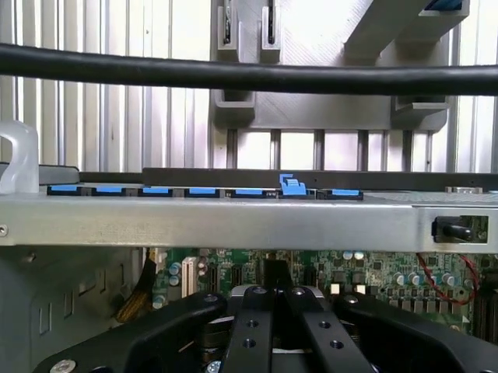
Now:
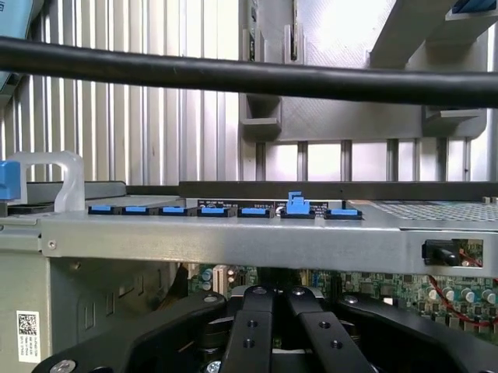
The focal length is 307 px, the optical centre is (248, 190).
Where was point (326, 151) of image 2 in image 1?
[299, 140]
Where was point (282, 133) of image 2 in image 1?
[255, 119]
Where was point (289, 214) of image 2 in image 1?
[286, 195]
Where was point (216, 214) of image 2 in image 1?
[206, 194]
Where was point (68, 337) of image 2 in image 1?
[20, 345]
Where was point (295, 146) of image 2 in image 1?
[268, 134]
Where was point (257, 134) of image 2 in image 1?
[229, 120]
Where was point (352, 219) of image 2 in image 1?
[354, 199]
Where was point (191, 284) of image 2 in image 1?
[157, 279]
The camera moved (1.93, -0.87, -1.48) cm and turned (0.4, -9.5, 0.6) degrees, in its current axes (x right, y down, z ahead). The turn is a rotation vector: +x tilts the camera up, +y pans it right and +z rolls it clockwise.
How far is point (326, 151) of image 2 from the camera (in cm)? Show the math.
In image 1: (299, 140)
Lens distortion: small
Corrected for the turn = (299, 140) rotated by (-0.4, 9.5, -0.6) degrees = (353, 139)
Disparity in x = 353 - 326 = 27 px
Pixels from centre = 353 - 248 = 105 px
Depth = (focal length × move right - pixels from centre × move ahead) / disparity = (307 × 1.93 - 105 × (-1.48)) / 27 = (592.51 - (-155.4)) / 27 = 747.91 / 27 = 27.7 cm
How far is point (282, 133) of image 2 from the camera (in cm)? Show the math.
In image 1: (255, 119)
Lens distortion: small
Corrected for the turn = (255, 119) rotated by (-0.4, 9.5, -0.6) degrees = (306, 120)
Disparity in x = 306 - 282 = 24 px
Pixels from centre = 306 - 248 = 58 px
Depth = (focal length × move right - pixels from centre × move ahead) / disparity = (307 × 1.93 - 58 × (-1.48)) / 24 = (592.51 - (-85.84)) / 24 = 678.35 / 24 = 28.3 cm
